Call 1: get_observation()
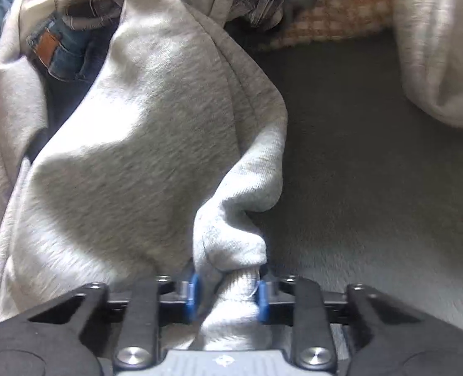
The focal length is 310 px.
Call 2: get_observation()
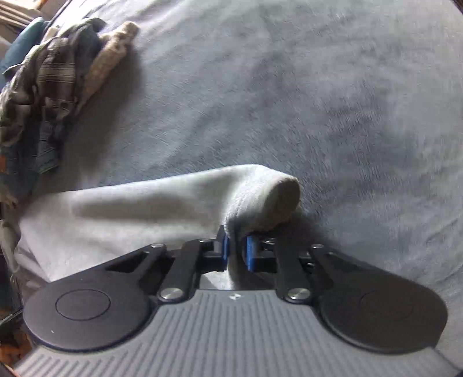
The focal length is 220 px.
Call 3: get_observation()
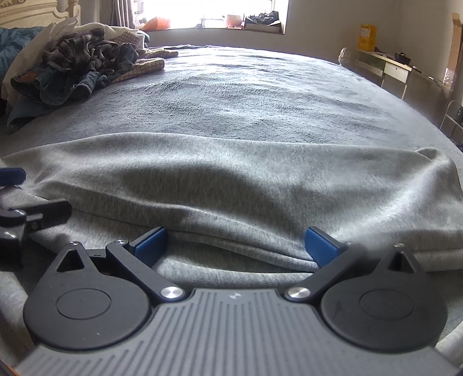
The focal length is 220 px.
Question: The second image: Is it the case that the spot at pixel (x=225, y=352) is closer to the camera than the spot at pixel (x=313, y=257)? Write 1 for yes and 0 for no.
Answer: 1

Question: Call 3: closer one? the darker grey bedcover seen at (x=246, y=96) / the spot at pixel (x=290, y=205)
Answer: spot at pixel (x=290, y=205)

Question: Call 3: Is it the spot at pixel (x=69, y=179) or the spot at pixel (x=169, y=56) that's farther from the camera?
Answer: spot at pixel (x=169, y=56)

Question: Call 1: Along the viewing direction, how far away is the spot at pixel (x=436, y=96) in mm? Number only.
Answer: 127

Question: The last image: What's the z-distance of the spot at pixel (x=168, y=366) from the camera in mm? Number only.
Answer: 33

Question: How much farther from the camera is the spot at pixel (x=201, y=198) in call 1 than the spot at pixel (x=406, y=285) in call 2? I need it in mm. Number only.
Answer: 111

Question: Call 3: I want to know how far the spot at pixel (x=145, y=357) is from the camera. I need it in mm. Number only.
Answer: 34

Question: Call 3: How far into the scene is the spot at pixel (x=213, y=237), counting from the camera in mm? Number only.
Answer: 130

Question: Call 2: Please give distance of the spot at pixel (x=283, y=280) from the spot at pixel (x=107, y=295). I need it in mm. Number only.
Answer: 57

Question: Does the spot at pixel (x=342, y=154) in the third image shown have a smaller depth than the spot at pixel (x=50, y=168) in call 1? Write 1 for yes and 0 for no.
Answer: 0

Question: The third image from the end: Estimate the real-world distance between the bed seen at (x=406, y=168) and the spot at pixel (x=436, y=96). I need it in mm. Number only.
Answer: 42

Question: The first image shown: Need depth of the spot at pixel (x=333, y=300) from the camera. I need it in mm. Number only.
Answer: 90

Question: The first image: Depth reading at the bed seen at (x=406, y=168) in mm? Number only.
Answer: 133

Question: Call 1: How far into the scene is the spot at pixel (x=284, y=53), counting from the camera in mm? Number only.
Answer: 201

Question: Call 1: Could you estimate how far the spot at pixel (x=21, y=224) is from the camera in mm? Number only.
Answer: 139

